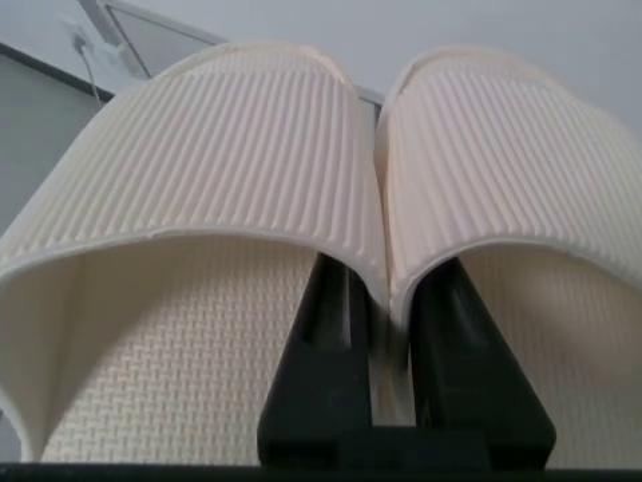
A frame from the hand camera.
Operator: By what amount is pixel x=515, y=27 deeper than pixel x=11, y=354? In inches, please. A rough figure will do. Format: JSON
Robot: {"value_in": 8}
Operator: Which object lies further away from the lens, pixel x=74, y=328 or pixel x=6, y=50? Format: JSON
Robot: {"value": "pixel x=6, y=50"}
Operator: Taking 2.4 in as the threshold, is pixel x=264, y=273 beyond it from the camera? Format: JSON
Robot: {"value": true}
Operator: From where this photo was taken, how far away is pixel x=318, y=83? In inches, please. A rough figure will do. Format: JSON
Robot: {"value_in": 6}
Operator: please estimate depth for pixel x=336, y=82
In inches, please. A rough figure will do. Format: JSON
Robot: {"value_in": 6}
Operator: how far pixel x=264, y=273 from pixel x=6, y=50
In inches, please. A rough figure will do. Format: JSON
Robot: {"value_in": 77}
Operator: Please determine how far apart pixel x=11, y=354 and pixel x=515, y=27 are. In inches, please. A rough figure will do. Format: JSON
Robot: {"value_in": 15}
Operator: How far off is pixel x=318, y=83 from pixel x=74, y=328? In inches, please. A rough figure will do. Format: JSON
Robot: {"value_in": 4}
